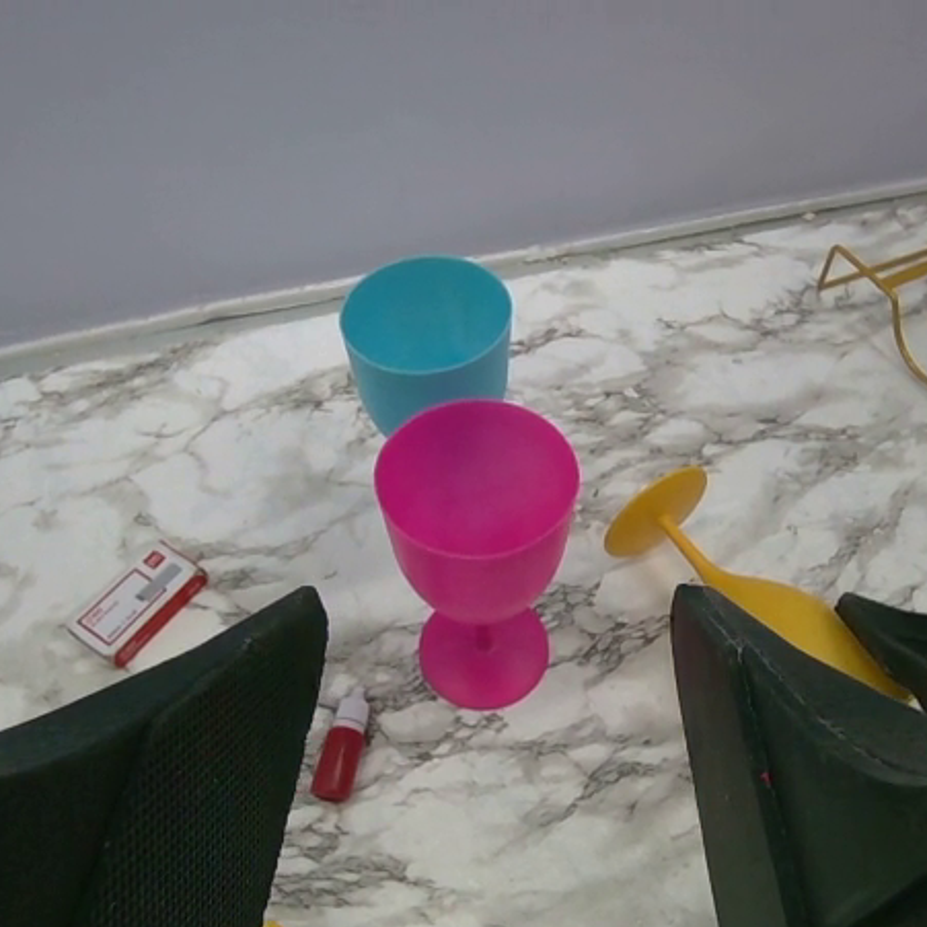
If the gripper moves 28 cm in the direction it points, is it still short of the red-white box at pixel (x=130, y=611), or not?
no
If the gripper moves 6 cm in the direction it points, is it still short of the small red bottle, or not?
yes
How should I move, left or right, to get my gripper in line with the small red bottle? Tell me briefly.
From what I can see, left.
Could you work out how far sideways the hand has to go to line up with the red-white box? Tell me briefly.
Estimate: 22.2 cm to the left.
